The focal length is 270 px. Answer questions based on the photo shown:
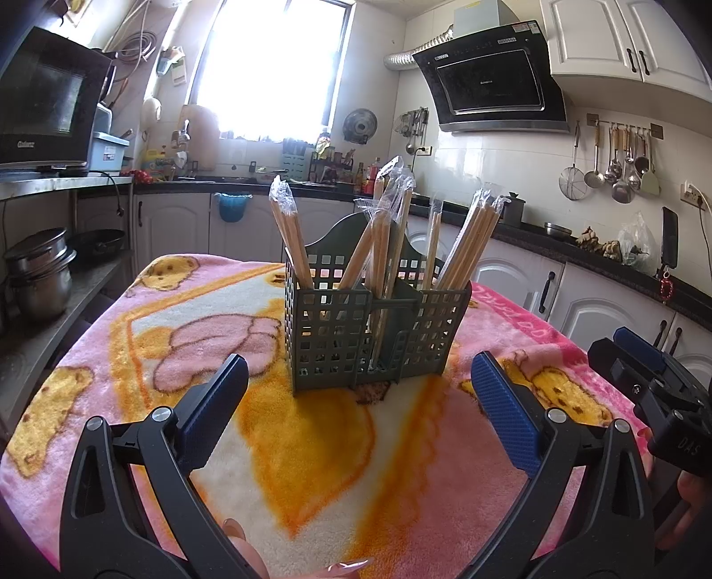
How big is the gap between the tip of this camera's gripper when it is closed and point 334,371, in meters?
0.12

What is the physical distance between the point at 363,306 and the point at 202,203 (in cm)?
126.9

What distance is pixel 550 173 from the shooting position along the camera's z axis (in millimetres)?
1031

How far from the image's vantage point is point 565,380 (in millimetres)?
290

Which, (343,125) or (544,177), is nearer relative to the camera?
(544,177)

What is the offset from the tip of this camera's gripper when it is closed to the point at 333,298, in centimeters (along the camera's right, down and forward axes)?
(-1.7, -2.4, 8.6)

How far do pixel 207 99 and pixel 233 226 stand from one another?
1.11 m

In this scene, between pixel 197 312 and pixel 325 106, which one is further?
pixel 325 106

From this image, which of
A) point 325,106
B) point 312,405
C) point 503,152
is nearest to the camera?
point 312,405

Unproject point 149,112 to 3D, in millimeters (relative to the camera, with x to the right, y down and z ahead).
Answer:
(-1210, -1010, 1021)

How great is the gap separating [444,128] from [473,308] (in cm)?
151.9

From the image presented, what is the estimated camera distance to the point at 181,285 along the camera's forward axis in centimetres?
41.3

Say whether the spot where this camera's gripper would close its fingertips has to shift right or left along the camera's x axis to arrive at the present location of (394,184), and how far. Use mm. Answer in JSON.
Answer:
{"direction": "right", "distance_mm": 25}

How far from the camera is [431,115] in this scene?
5.591ft

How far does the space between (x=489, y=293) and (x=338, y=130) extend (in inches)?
71.06

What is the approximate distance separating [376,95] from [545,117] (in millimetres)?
1468

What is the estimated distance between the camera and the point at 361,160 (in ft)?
6.64

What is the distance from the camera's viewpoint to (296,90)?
1698 millimetres

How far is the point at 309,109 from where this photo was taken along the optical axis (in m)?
1.80

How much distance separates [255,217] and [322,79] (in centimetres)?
140.2

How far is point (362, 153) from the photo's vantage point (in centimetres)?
202.0

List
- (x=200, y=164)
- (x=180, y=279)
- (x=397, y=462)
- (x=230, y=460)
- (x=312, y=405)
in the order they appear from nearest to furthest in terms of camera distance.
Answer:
(x=230, y=460) → (x=397, y=462) → (x=312, y=405) → (x=180, y=279) → (x=200, y=164)

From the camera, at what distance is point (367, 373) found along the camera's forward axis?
260mm

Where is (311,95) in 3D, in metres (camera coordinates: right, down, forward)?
(-0.345, -1.481, 1.765)

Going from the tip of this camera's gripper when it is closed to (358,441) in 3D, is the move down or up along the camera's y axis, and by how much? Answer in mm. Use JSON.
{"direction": "down", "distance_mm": 90}

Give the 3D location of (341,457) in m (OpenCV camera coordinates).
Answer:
(-0.010, 0.129, 0.175)

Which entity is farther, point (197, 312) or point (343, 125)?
point (343, 125)
